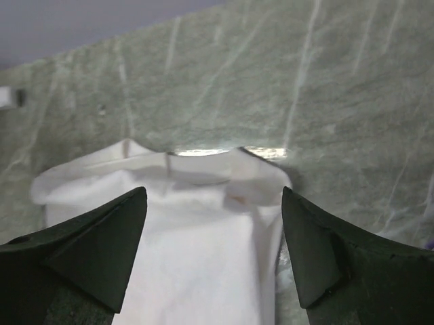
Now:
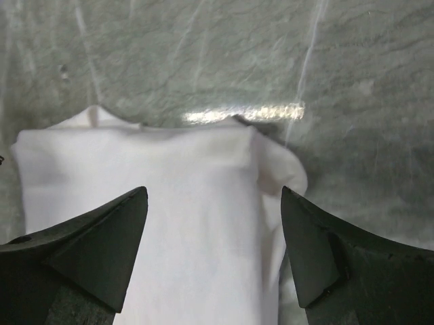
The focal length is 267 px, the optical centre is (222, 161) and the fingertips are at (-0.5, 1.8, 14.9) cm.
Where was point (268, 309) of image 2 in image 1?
[265, 301]
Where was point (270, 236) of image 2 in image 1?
[267, 233]
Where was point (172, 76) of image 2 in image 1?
[195, 116]
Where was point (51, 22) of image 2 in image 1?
[97, 72]
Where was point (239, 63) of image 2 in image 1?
[246, 110]
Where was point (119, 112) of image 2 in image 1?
[148, 142]
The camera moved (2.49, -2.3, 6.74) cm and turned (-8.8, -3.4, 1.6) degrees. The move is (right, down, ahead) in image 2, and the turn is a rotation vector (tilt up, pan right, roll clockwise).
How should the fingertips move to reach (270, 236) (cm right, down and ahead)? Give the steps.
Same point in image 1: (267, 233)
Lens distortion: small
Corrected for the turn = (267, 233) rotated by (8.8, 3.4, -1.6) degrees = (283, 190)
Shift in y = 190 − 236 = -46 px
Pixels from centre = 190 − 161 = 29 px
Depth = (focal length × move down − pixels from centre × move ahead) / shift = (267 × (-2.3) − 29 × 6.74) / (-46) = (-614.1 − 195.46) / (-46) = -809.56 / (-46) = 17.6 cm
Right of the camera = (x − centre x) × depth / focal length = (270 − 222) × 17.6 / 267 = 3.2 cm
Down from the camera = (y − centre y) × depth / focal length = (236 − 161) × 17.6 / 267 = 4.9 cm
Offset = (right, down, depth) − fingertips = (3.2, 4.9, 17.6) − (-0.5, 1.8, 14.9) = (3.7, 3.1, 2.7) cm
Would closing now pinch that exact spot? no
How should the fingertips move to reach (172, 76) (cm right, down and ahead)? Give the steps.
Same point in image 1: (195, 116)
Lens distortion: small
Corrected for the turn = (195, 116) rotated by (8.8, 3.4, -1.6) degrees = (208, 73)
Shift in x = 208 − 172 = 36 px
Pixels from centre = 208 − 222 = -14 px
Depth = (focal length × move right − pixels from centre × move ahead) / shift = (267 × 2.49 − (-14) × 6.74) / 36 = (664.83 − (-94.36)) / 36 = 759.19 / 36 = 21.1 cm
Right of the camera = (x − centre x) × depth / focal length = (172 − 222) × 21.1 / 267 = -4.0 cm
Down from the camera = (y − centre y) × depth / focal length = (76 − 161) × 21.1 / 267 = -6.7 cm
Offset = (right, down, depth) − fingertips = (-4.0, -6.7, 21.1) − (-0.5, 1.8, 14.9) = (-3.5, -8.5, 6.2) cm
Would closing now pinch that exact spot? no
